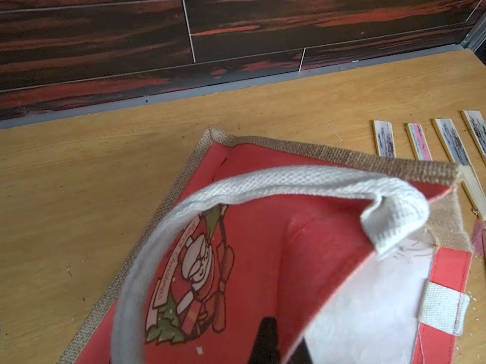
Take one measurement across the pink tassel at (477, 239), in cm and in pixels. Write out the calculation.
Real size ≈ 6.7 cm
Edge pixels: (477, 256), (479, 216)
Size in pixels = √((479 - 477)² + (256 - 216)²) = 40 px
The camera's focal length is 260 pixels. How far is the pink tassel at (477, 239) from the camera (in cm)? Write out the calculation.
Depth = focal length × real size / size in pixels = 260 × 6.7 / 40 = 43.5 cm
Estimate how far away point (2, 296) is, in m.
0.32
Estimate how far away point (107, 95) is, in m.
0.46
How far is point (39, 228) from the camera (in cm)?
35.6
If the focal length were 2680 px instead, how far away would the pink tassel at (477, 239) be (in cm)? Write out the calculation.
Depth = focal length × real size / size in pixels = 2680 × 6.7 / 40 = 448.9 cm
